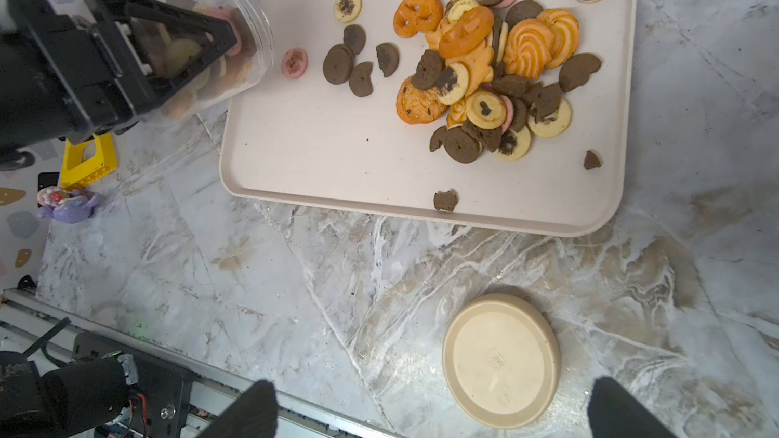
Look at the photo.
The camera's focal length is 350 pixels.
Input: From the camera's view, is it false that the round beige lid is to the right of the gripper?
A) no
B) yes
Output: A) no
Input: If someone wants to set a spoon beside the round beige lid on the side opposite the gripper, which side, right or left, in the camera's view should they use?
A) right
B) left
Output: A) right
